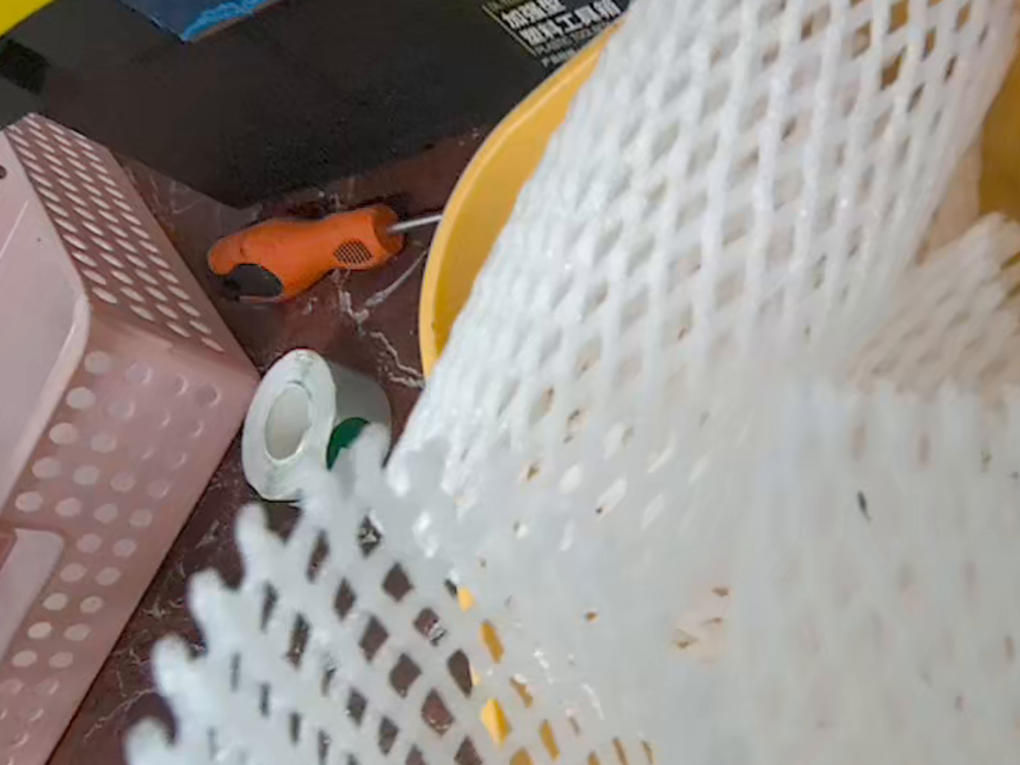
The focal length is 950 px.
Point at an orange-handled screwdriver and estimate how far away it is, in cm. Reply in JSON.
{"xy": [278, 256], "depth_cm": 38.3}
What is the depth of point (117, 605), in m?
0.43
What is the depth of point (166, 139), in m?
0.38
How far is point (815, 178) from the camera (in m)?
0.16
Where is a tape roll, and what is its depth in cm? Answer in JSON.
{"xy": [316, 407], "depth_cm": 34.5}
